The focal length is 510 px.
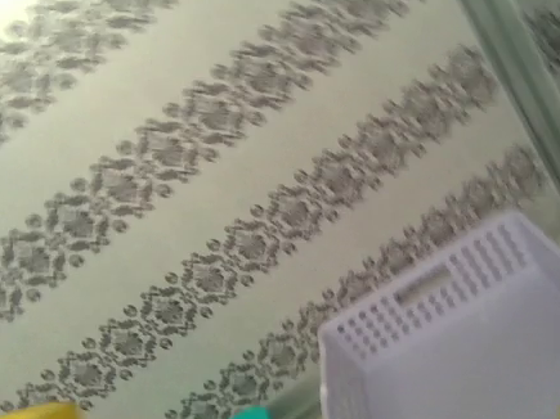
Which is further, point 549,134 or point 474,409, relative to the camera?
point 549,134

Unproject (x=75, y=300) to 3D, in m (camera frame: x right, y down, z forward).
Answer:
(-0.216, 0.097, 0.548)

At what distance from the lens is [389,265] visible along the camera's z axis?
0.584m

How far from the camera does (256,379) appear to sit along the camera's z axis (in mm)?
604

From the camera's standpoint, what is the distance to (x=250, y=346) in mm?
590

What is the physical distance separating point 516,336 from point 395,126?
0.814 ft

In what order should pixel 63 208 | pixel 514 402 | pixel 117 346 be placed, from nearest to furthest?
pixel 514 402 < pixel 63 208 < pixel 117 346

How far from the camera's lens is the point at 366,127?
53.5 cm

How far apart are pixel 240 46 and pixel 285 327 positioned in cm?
31.1

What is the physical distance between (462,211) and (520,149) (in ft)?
0.313

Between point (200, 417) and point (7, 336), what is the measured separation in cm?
23.3

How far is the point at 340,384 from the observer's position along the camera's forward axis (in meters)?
0.508

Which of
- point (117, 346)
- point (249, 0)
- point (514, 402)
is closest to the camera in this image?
point (514, 402)

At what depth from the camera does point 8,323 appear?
546 mm

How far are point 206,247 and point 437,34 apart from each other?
32.7 cm

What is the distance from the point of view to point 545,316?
0.475 meters

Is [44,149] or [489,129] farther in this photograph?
[489,129]

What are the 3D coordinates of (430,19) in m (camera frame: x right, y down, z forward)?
(0.153, -0.192, 0.510)

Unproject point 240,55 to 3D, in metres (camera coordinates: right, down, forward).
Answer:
(-0.038, -0.148, 0.500)

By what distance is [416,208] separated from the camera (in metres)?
0.568

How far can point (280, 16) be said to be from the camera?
49.4 cm

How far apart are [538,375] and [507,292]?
0.121m
